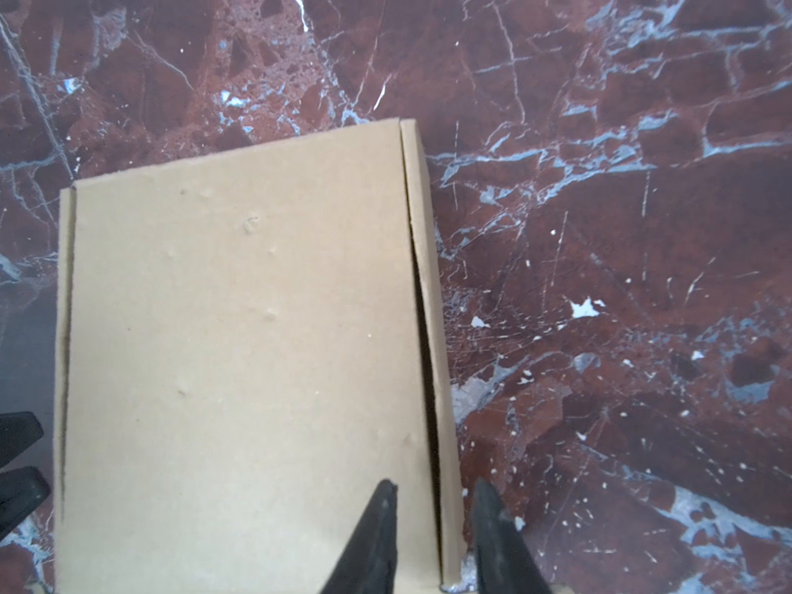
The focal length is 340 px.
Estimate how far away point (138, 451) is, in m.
0.127
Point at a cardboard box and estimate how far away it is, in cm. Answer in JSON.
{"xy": [254, 374], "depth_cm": 12.5}
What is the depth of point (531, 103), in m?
0.173
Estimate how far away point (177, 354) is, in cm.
13.0
